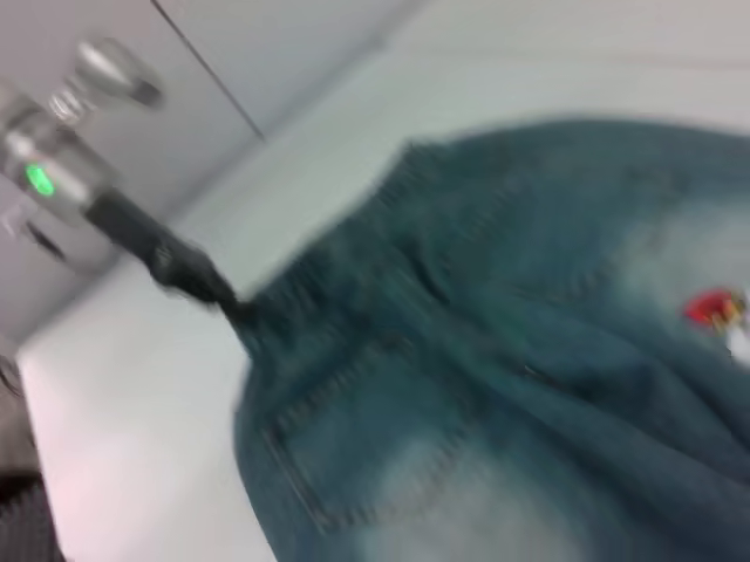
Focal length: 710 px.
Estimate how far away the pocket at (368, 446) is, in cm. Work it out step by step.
Real span ~ 12.5 cm
Edge pixels: (300, 500), (456, 379)
Apparent span = sqrt((456 - 300)**2 + (500 - 379)**2) = 197 px
Depth = focal length * real span / apparent span = 710 * 12.5 / 197 = 45.1 cm
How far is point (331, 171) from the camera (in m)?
0.806
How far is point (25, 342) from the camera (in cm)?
94.0
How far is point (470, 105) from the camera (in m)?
0.734
